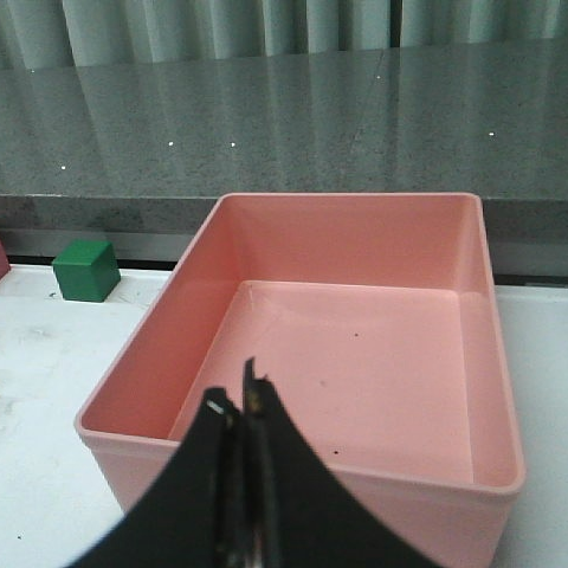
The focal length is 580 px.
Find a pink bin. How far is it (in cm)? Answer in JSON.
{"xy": [357, 298], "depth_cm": 57.2}
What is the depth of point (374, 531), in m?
0.068
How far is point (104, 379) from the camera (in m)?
0.373
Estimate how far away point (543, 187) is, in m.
0.535
